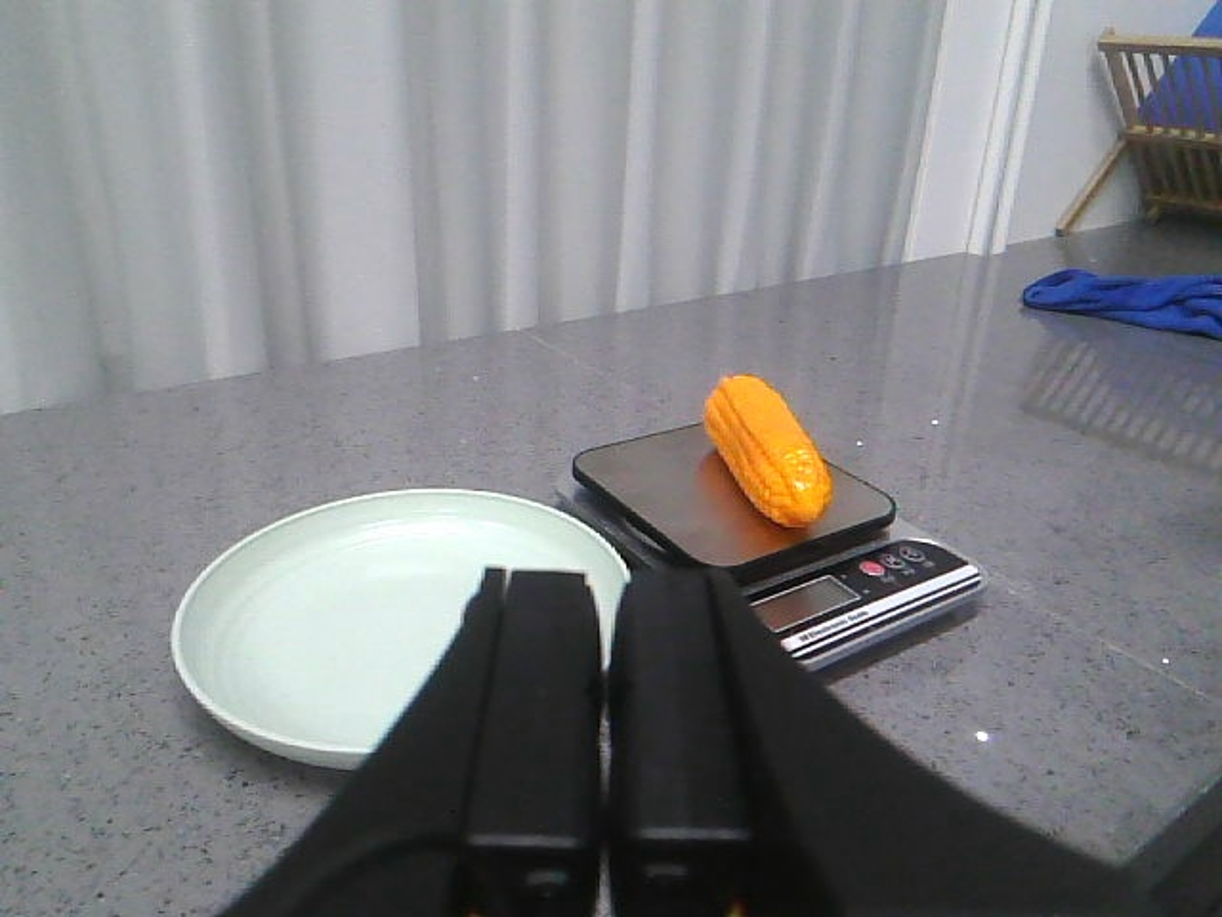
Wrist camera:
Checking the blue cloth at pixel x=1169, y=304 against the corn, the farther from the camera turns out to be the blue cloth.
